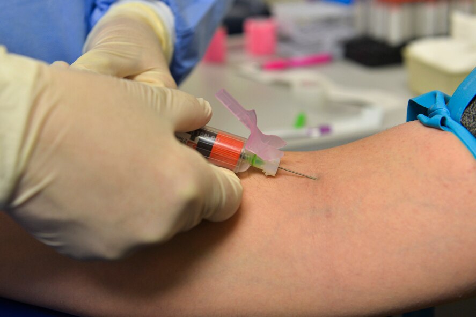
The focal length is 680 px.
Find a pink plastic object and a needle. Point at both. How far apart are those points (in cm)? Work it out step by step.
Pink plastic object: pixel (255, 135), depth ≈ 33.8 cm
Needle: pixel (298, 173), depth ≈ 34.7 cm
Offset across the image ≈ 2.9 cm
Depth offset = 34.7 - 33.8 = 0.9 cm
Total distance = sqrt(offset across the image^2 + depth offset^2) = sqrt(2.9^2 + 0.9^2) = 3.0 cm
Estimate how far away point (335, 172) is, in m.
0.34
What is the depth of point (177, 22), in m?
0.46
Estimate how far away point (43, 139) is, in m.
0.27
